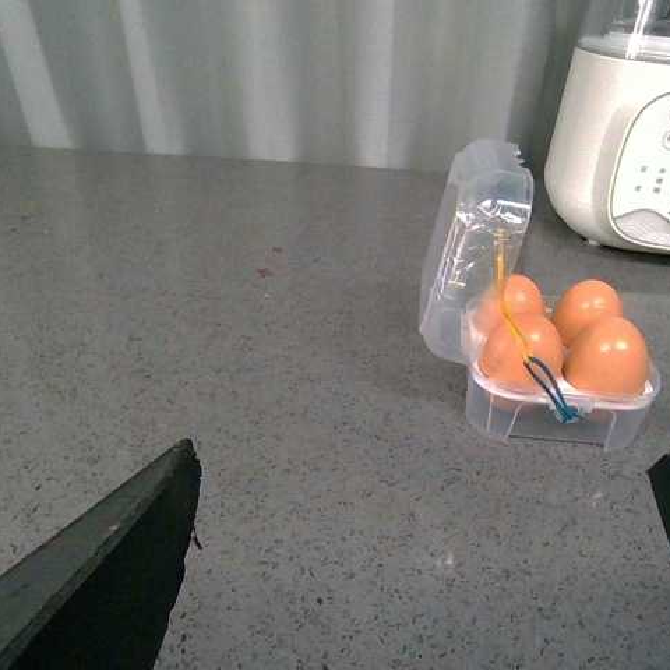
- My fingers vs the egg @ (607, 362): how far apart, left to right in cm? Round it. Say it as you would aloud.
- right by eleven centimetres
- After a 31 centimetres push forward along its pointing axis, is the end effector still shy of the egg @ (607, 362)? Yes or no?
- no
